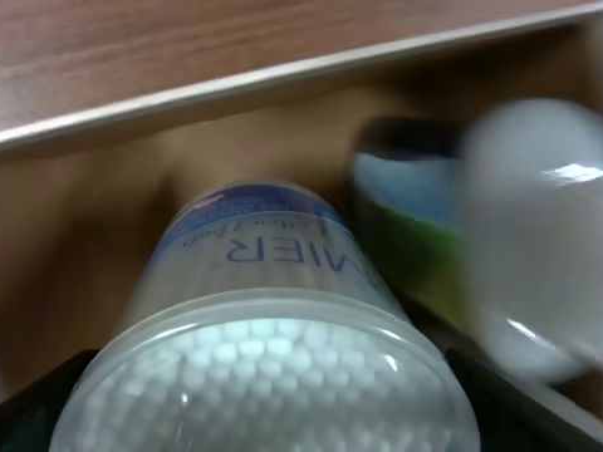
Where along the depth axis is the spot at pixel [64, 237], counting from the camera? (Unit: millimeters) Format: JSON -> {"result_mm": 183}
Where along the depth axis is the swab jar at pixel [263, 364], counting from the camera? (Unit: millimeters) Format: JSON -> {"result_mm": 68}
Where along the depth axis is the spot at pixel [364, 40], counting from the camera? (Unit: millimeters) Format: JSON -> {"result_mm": 197}
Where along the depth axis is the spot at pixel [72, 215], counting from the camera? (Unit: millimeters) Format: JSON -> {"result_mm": 181}
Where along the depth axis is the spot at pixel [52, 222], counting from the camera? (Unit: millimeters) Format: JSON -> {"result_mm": 180}
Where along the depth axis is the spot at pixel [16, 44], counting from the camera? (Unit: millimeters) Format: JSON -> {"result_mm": 165}
